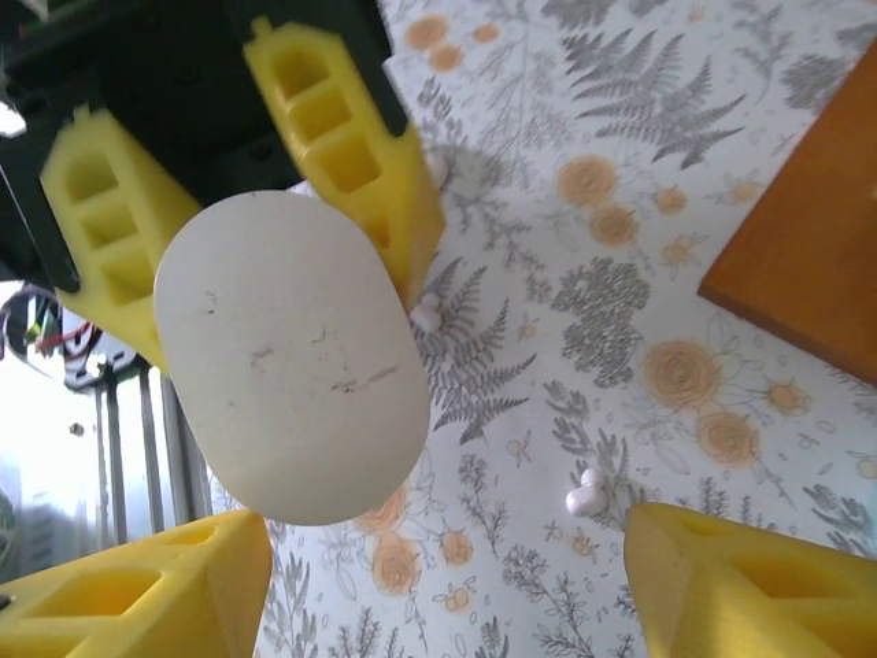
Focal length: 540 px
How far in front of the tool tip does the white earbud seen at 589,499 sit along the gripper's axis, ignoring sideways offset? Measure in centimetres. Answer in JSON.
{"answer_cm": 14.7}
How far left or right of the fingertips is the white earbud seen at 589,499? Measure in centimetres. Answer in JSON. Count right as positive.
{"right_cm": 7.8}
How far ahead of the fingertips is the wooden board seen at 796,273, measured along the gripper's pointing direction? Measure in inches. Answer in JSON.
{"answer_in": 8.1}
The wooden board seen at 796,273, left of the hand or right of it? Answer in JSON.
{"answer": "right"}
